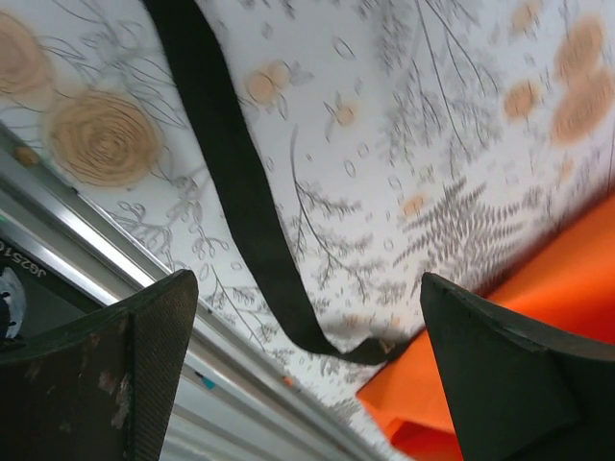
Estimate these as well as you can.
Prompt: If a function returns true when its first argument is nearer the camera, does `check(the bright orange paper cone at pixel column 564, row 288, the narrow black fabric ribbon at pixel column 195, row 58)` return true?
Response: no

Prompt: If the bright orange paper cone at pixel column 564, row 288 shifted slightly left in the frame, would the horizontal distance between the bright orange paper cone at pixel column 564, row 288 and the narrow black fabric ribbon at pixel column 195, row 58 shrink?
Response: yes

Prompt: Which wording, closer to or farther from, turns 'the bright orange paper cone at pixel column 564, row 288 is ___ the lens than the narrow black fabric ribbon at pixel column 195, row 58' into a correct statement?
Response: farther from

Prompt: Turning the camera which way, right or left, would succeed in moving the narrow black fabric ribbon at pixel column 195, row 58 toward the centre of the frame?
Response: left

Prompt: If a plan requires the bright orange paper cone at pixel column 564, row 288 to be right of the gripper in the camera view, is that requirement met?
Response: yes

